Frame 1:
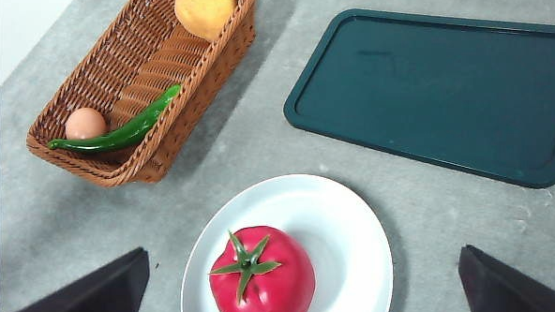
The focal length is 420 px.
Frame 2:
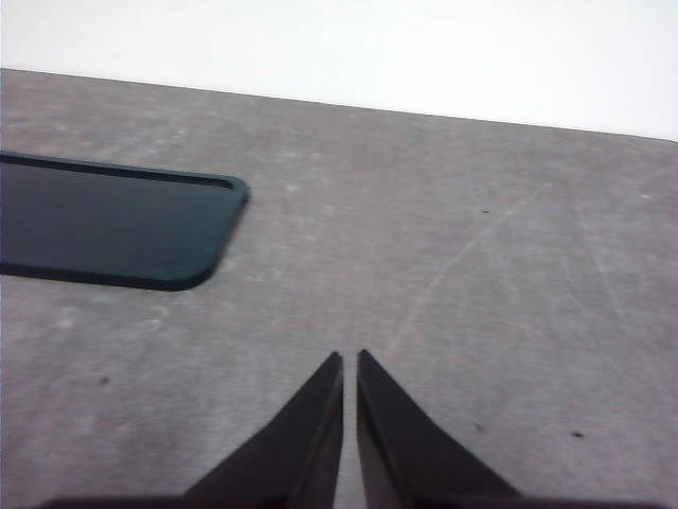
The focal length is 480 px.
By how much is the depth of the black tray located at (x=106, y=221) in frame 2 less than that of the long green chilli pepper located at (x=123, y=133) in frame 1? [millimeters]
94 mm
